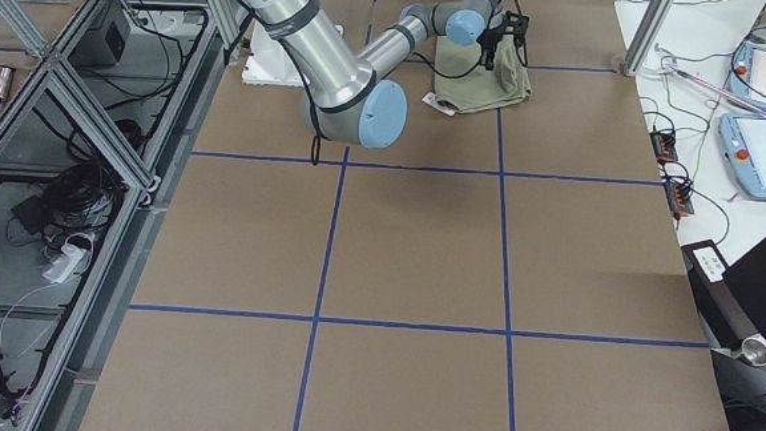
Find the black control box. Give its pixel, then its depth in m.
(103, 45), 2.402 m
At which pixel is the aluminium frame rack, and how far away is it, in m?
(89, 132), 1.757 m
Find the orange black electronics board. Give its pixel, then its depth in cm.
(664, 141), 137.6 cm
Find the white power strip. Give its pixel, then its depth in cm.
(69, 257), 184.9 cm
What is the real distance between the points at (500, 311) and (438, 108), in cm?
59.0
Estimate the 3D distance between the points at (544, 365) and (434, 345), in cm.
22.0
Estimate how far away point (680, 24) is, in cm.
175.1
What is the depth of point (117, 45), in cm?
250.3
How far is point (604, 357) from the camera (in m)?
0.981
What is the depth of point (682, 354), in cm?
97.8
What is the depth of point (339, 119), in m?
0.821
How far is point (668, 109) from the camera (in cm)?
150.3
